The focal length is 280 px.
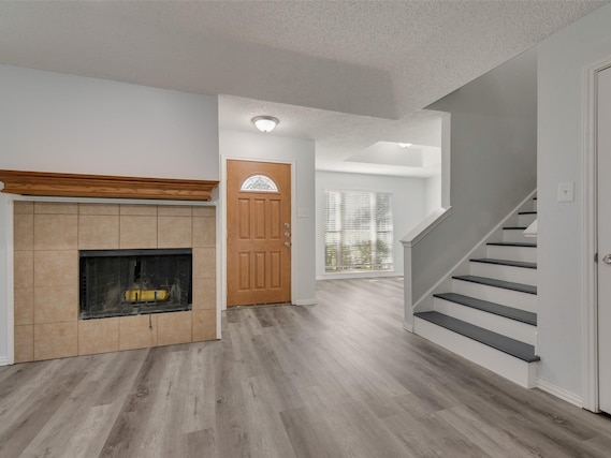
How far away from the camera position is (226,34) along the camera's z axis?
6.72 ft

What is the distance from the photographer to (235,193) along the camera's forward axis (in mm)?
3879

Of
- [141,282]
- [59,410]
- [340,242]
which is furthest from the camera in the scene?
[340,242]

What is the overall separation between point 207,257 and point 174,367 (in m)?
0.97

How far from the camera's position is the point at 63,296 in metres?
2.26

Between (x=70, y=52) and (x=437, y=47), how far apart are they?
2842 millimetres

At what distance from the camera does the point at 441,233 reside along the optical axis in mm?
3137

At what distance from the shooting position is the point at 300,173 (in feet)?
13.4

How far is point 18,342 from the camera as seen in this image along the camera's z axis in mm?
2149

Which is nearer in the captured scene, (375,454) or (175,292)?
(375,454)

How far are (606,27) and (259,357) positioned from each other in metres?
3.13

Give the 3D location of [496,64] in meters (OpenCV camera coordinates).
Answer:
(1.56, -1.35, 2.40)

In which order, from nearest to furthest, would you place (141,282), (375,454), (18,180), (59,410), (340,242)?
(375,454)
(59,410)
(18,180)
(141,282)
(340,242)

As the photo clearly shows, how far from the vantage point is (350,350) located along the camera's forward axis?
2.52 meters

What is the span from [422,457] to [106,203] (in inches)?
111

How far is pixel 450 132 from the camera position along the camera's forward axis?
3.21 metres

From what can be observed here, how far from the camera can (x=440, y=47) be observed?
7.45ft

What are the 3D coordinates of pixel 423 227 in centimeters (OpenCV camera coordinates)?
(125, -1, 308)

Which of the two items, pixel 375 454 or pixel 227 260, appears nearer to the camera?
pixel 375 454

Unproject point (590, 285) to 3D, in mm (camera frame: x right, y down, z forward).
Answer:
(1668, 335, 1745)

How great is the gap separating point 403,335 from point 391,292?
207 centimetres

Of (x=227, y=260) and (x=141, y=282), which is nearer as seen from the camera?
(x=141, y=282)

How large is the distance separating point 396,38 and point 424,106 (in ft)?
3.35
